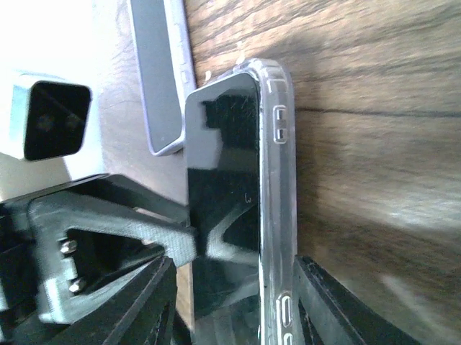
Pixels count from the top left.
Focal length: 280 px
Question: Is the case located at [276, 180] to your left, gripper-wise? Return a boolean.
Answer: False

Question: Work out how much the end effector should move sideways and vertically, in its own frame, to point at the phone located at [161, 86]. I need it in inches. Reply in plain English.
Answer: In the tool frame, pointing the fingers straight at the phone located at [161, 86] calls for a shift of 1.9 inches to the left and 1.7 inches up.

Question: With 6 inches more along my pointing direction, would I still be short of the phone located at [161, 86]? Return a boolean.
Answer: False

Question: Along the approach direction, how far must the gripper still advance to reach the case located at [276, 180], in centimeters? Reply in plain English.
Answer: The gripper's remaining advance to be level with the case located at [276, 180] is 0.8 centimeters.

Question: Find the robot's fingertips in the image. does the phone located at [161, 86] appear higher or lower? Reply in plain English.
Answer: The phone located at [161, 86] is higher in the image.

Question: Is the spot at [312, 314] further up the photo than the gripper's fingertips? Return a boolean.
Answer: False.

